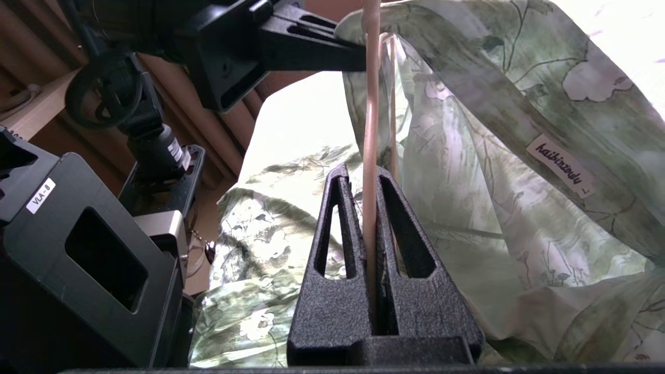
i need the depth for the point at column 354, row 31 about 7.1 inches
How far is the point at column 6, row 74 from me, looking through this camera? about 54.7 inches
In this picture, how far from the camera is the point at column 252, row 245? about 18.8 inches
Of the two, the point at column 13, row 206 and the point at column 13, row 66, which is closest to the camera? the point at column 13, row 206
Which of these is closer to the viewer: the point at column 264, row 326 or the point at column 177, row 198? the point at column 264, row 326
Estimate the distance that separates the point at column 13, row 66 and the point at column 6, row 74. about 1.9 inches
